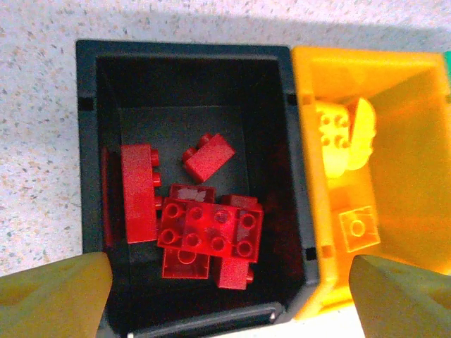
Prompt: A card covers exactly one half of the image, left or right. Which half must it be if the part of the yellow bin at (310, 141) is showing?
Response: Left

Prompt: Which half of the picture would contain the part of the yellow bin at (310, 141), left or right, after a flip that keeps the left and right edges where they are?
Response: Right

